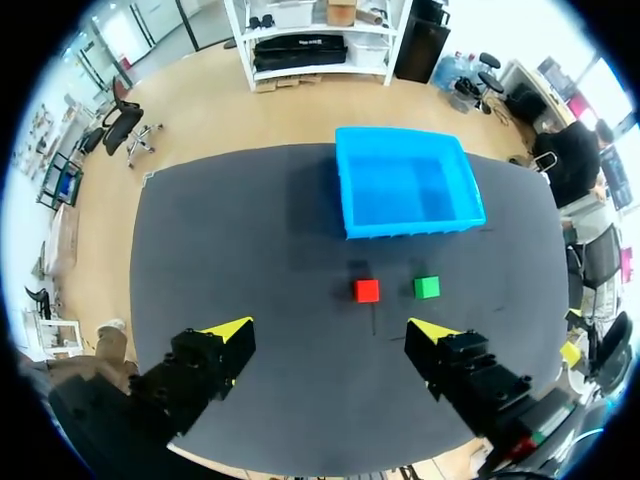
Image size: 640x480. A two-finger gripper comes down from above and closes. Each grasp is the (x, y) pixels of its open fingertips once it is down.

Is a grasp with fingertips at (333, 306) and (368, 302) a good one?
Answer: No

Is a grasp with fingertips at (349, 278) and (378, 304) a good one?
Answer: Yes

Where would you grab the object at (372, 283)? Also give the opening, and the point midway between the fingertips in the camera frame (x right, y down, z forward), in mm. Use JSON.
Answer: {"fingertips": [[347, 291], [382, 290]], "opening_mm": 52, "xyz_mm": [52, 68, 299]}

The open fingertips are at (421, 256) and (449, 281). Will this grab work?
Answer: No

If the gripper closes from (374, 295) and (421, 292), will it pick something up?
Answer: No

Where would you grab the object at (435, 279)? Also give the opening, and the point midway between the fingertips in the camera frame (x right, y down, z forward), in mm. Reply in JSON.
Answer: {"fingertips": [[402, 287], [444, 286]], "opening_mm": 77, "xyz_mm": [148, 67, 302]}

